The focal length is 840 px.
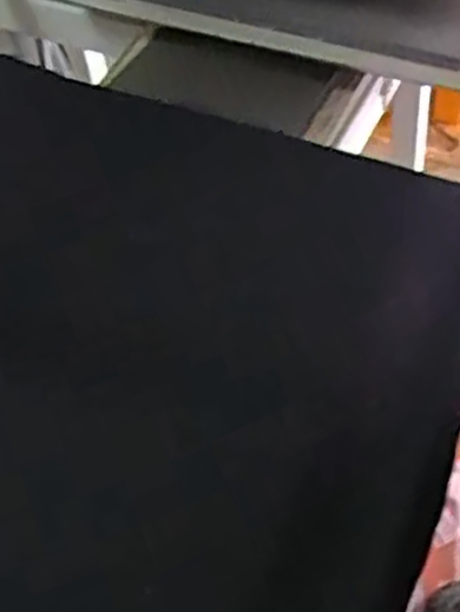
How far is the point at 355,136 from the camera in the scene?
2.909 feet

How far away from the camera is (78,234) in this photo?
697 millimetres

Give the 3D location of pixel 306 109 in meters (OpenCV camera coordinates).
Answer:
(0.076, -0.197, 0.820)

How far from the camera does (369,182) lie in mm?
627

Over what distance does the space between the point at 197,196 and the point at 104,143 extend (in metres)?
0.094

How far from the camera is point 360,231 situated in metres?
0.626

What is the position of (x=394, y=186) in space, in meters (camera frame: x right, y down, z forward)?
(0.123, -0.089, 0.617)

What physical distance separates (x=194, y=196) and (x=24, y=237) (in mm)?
142

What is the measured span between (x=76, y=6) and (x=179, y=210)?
35.6 cm

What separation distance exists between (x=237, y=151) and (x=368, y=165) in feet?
0.356

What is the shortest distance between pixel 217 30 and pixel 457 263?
0.354 m

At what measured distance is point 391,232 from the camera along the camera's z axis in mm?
615

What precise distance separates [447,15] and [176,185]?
28.7 cm

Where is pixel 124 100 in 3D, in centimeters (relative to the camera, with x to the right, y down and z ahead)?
(-9.0, -17.5, 70.7)

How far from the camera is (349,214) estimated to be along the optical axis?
63.2cm

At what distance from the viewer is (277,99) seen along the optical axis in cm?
81.4

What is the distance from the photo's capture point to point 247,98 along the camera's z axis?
0.813 meters

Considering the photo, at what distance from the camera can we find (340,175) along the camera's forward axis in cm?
63.7
